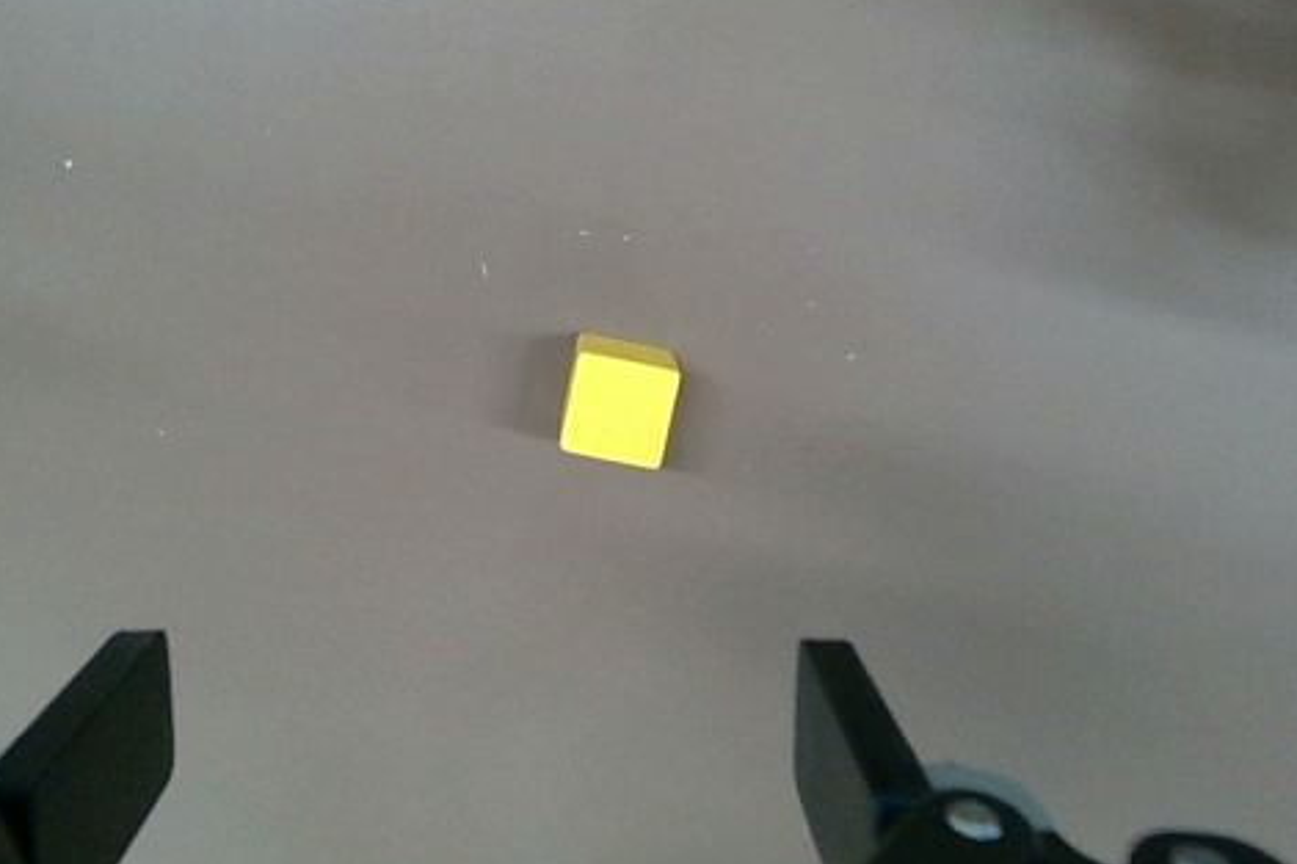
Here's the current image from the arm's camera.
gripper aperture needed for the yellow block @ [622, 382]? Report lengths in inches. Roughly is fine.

2 in

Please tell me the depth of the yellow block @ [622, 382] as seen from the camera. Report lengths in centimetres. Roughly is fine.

51 cm

